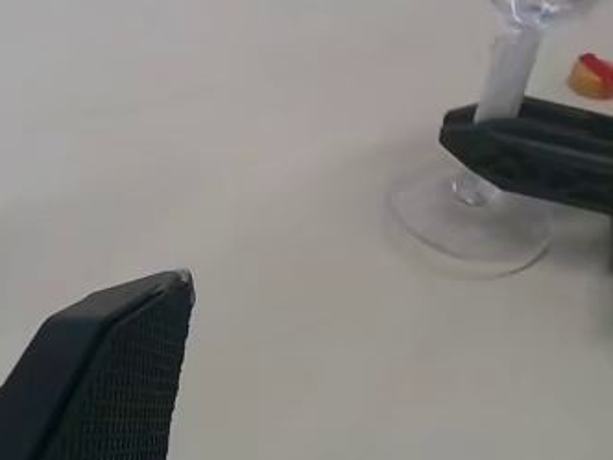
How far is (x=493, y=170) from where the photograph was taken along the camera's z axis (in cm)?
27.6

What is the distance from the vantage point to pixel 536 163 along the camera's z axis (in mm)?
265

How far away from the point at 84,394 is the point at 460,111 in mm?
236

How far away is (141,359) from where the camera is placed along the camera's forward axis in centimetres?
8.5

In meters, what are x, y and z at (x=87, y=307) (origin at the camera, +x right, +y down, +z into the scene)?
(-0.024, 0.009, 0.085)

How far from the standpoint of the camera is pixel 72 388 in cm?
6.9

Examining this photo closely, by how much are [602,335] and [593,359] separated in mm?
13

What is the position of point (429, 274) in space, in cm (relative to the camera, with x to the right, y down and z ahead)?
(4.6, 1.7, 27.1)

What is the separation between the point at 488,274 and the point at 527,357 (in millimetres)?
41

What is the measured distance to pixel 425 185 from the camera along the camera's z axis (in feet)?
1.035

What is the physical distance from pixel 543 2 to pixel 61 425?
202 millimetres

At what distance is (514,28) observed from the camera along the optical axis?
0.791 feet

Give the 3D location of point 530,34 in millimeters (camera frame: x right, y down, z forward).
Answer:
(76, -66, 240)

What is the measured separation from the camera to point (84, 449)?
0.226ft

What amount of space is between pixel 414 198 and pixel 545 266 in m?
0.063

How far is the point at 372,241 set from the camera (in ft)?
0.938

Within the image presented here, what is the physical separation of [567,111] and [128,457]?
9.43 inches

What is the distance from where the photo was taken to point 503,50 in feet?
0.821
